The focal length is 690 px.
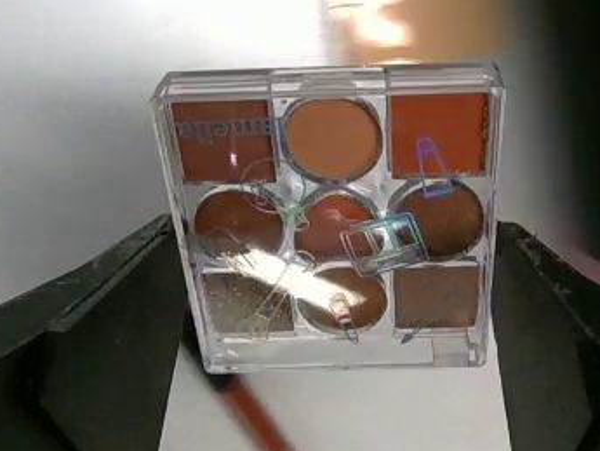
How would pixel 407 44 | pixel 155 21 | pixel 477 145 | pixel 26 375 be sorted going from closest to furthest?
pixel 26 375
pixel 477 145
pixel 155 21
pixel 407 44

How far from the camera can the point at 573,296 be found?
9.6 cm

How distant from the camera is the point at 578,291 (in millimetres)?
98

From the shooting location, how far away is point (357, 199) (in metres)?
0.14

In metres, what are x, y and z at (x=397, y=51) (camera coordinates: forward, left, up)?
(0.283, -0.042, 0.074)

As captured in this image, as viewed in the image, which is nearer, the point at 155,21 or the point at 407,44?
the point at 155,21

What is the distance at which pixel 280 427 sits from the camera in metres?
0.32

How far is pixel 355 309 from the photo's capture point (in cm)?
14.8

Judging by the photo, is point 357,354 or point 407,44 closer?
point 357,354

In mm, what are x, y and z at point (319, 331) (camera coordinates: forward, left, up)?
(152, -5, -23)

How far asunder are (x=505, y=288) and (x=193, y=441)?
0.21 meters

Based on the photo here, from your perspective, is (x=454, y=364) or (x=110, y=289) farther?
(x=454, y=364)

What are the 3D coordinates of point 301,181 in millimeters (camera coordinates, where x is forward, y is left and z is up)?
(134, -1, 9)

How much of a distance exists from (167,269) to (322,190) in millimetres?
33

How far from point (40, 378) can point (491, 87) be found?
86 millimetres

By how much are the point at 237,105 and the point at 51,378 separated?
60 mm

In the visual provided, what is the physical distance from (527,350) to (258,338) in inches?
2.49

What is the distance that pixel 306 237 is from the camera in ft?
0.46

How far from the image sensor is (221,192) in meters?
0.14

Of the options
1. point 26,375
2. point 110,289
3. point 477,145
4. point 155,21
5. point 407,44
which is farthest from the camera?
point 407,44

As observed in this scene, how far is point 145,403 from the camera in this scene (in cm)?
12.3

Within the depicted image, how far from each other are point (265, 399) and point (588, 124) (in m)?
0.18

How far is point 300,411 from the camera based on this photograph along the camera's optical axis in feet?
1.04
